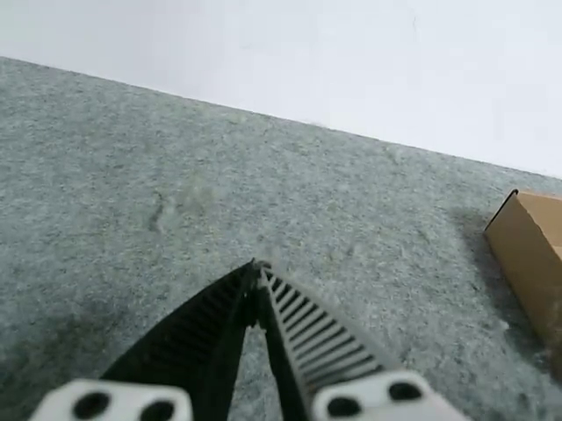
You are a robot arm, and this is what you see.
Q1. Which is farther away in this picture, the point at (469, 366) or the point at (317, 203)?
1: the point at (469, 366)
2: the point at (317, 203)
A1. 2

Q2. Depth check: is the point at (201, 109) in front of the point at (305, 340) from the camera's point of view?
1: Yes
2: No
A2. 2

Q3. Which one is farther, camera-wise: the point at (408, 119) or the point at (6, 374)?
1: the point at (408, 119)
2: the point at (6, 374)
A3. 1

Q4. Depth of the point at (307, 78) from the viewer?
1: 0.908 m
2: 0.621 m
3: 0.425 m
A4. 3

